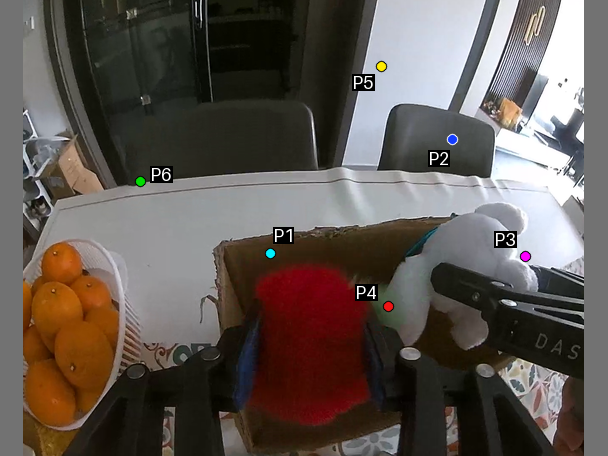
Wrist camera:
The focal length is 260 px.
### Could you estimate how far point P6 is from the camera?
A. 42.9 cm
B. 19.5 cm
A.

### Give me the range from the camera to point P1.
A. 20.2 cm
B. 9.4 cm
A.

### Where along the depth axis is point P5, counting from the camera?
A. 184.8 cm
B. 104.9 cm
B.

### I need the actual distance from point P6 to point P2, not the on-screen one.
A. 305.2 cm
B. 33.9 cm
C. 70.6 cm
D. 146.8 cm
C.

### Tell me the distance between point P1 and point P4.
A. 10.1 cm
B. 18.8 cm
A.

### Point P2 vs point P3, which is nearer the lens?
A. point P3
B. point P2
A.

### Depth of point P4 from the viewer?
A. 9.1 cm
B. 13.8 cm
B.

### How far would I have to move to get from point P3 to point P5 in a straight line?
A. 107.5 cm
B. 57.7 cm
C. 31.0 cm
A.

